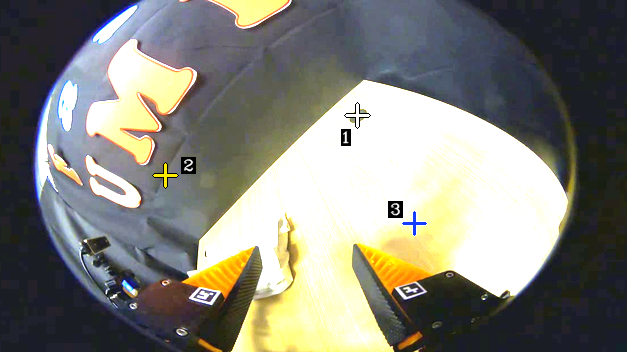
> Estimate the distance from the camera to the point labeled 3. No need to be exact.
Approximately 22 cm.
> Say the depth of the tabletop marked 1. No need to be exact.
Approximately 44 cm.
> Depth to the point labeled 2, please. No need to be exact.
Approximately 46 cm.
